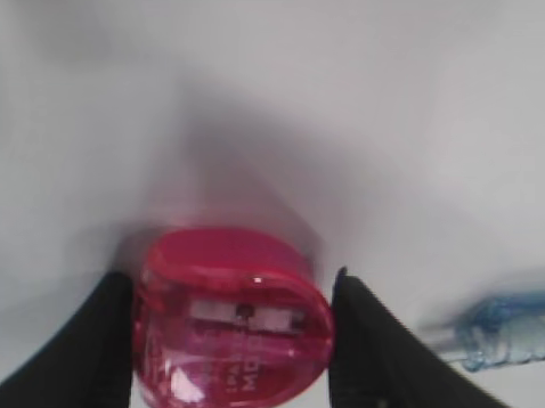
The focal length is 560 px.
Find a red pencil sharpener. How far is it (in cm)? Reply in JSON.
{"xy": [235, 329], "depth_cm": 10.4}
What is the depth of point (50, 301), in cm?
11.4
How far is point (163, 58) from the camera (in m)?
0.100
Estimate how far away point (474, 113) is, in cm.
11.5
